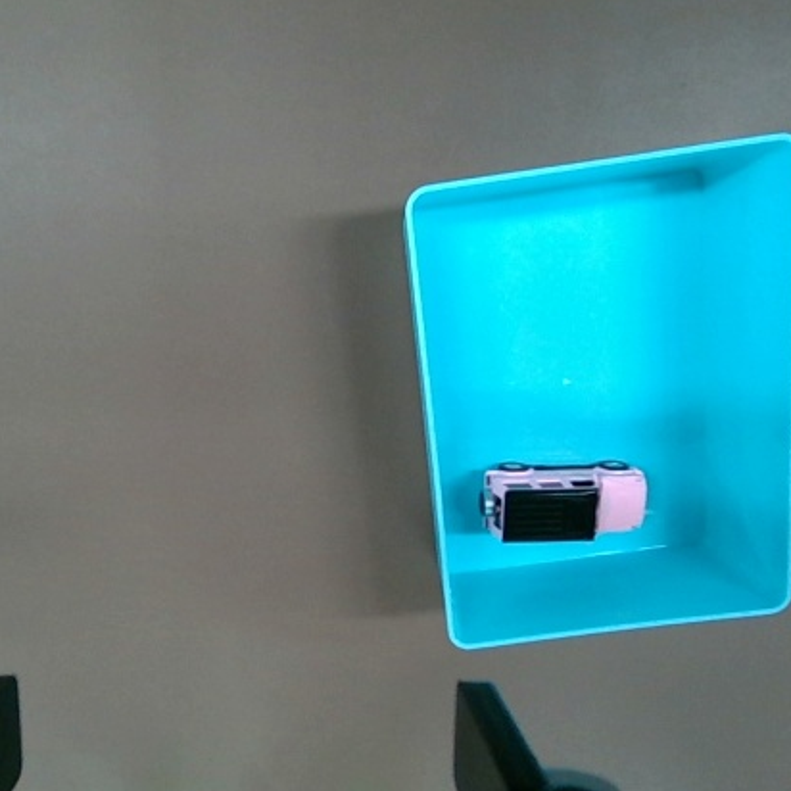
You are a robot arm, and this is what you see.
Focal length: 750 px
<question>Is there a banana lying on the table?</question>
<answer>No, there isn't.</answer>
<question>Along whichever side is longest, how long is the jeep at (559, 503) in inches? Round it.</question>
<answer>~5 in</answer>
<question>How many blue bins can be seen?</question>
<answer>There is one blue bin.</answer>
<question>Tell me how wide the jeep at (559, 503) is. Use inches. Round it.</question>
<answer>~2 in</answer>
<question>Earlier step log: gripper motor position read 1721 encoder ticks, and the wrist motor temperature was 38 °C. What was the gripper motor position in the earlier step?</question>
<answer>The gripper motor position was 1721 encoder ticks.</answer>
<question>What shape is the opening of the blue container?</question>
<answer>Rectangular</answer>
